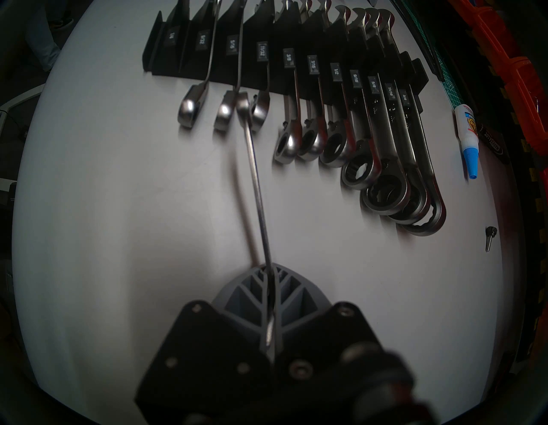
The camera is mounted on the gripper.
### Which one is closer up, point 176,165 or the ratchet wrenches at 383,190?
Point 176,165.

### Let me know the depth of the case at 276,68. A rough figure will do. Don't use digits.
Thirteen centimetres.

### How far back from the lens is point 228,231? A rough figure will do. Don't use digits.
Twelve centimetres.

